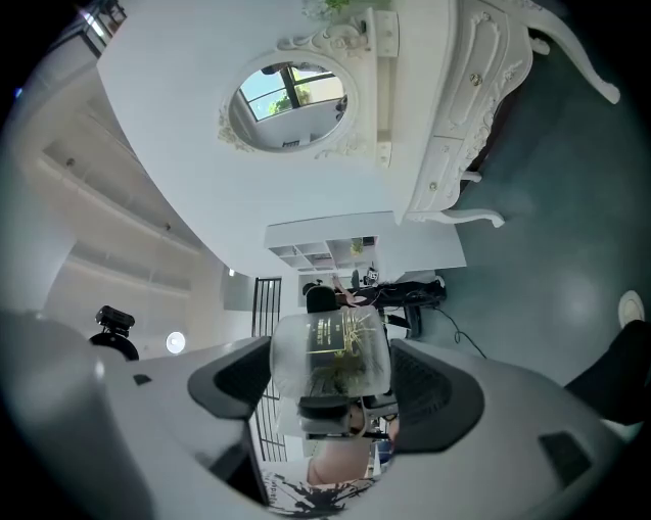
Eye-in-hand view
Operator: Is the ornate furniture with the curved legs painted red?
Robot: No, it is white.
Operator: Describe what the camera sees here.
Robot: The view is a rotated fisheye shot of a bright room with white walls and a grey-green floor. A gripper with black fingertips is in front, with a clear or translucent item with a dark label between the fingers. An ornate white piece of furniture with drawers stands below an oval mirror, and part of a person's leg and a light shoe show at the right edge.
Operator: For the spot seen at [331, 356] and point [388, 214], whose distance to the camera is larger? Reply in plain English.
Robot: Point [388, 214] is further away.
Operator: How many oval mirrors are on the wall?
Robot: There is one oval mirror on the wall.
